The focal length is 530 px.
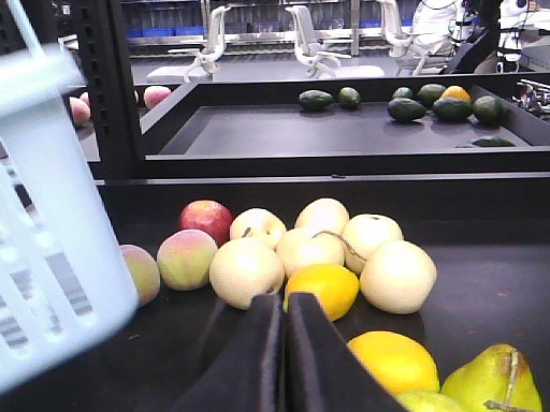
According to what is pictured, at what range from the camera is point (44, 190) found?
308 mm

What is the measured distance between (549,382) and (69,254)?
1.398 feet

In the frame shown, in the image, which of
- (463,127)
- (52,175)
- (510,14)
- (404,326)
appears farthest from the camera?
(510,14)

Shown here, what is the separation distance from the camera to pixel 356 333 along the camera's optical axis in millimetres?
567

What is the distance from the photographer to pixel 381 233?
2.119ft

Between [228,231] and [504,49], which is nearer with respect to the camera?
[228,231]

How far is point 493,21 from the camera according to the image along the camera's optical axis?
2.250 meters

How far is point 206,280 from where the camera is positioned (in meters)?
0.659

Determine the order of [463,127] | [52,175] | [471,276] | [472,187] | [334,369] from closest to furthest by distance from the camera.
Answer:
[334,369] → [52,175] → [471,276] → [472,187] → [463,127]

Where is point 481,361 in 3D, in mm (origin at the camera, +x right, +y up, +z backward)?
(159, -119, -411)

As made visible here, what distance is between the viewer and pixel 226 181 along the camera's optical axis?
82.4 cm

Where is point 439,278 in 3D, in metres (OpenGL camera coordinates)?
(0.204, -0.090, -0.660)

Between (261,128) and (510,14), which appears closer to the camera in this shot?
(261,128)

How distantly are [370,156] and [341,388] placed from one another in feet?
2.736

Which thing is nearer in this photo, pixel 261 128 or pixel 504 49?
pixel 261 128

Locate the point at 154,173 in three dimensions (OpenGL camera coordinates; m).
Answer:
(-0.210, 0.057, -0.924)

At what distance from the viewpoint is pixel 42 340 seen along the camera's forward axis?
325mm

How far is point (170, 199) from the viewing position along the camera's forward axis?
83.7 centimetres

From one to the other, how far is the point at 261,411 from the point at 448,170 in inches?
34.27

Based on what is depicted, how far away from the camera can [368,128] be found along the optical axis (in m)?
1.298

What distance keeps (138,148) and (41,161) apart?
61.0 cm

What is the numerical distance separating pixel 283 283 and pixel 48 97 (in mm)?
405

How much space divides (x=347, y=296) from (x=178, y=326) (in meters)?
0.190
